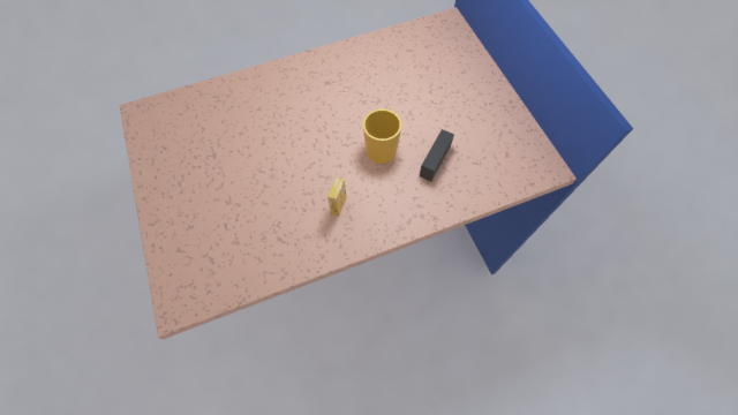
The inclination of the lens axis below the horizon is 65°.
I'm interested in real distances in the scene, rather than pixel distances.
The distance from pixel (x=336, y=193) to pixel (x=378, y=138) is 17.8 centimetres.
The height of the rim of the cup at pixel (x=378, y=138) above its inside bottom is 11.6 centimetres.
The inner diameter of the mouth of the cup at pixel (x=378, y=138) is 9.0 centimetres.
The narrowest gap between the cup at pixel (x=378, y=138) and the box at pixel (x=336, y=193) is 12.9 centimetres.
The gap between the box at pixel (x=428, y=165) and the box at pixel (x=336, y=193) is 20.8 centimetres.
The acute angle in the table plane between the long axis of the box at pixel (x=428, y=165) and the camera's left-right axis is 62°.
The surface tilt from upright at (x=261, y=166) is 90°.
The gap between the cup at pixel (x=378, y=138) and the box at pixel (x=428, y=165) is 8.3 centimetres.
